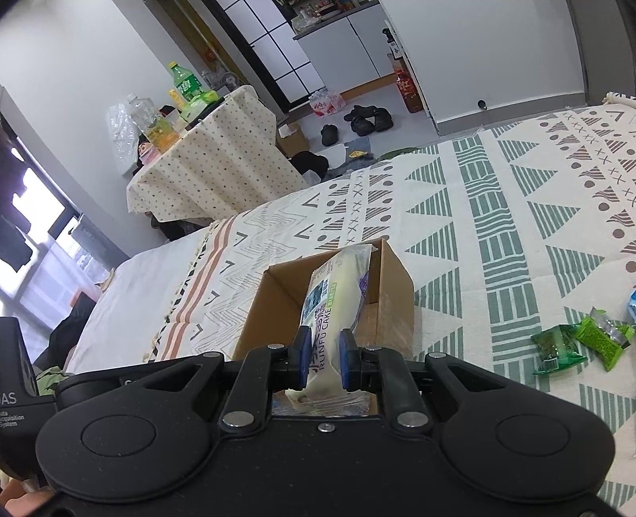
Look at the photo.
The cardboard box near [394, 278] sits 0.26 m from the camera.
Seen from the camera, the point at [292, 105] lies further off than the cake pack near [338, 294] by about 2.92 m.
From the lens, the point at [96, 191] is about 1.24 m away.
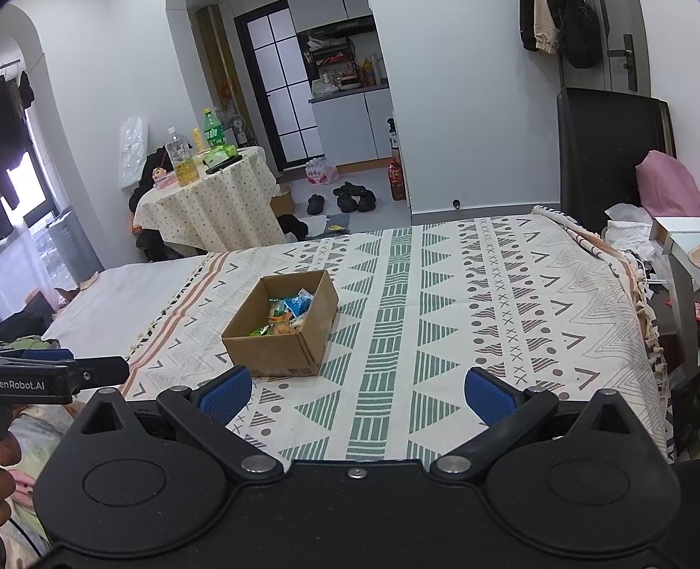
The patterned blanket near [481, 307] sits 0.58 m from the camera.
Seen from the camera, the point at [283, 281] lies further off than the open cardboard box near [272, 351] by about 0.16 m.
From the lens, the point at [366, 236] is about 0.92 m away.
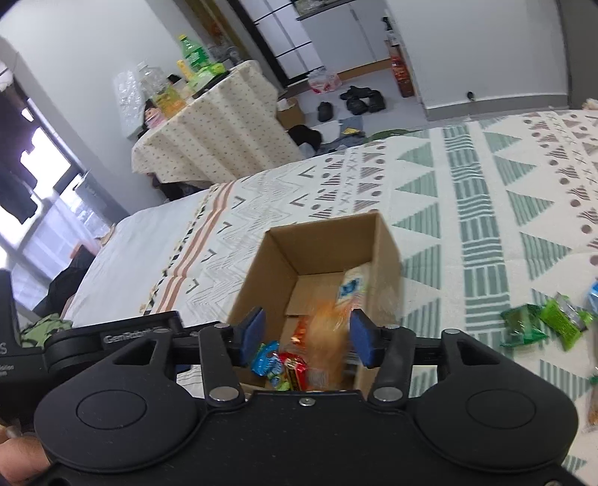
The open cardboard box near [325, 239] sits 0.34 m from the camera.
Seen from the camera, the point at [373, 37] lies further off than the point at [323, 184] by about 1.35 m.
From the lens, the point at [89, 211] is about 2.07 m away.
